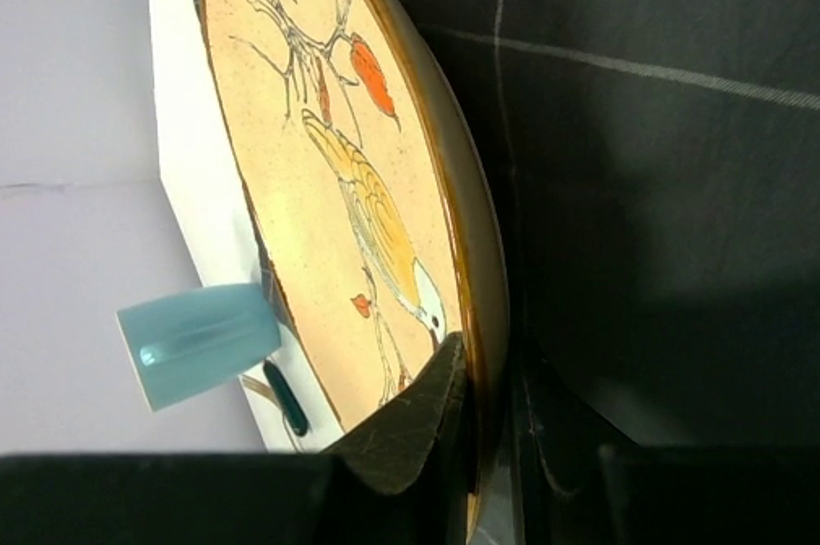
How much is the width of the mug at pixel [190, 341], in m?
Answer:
Something like 0.100 m.
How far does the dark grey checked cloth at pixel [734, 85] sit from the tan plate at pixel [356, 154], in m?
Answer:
It comes to 0.117 m.
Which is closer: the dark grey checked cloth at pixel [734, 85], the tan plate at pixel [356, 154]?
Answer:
The dark grey checked cloth is in front.
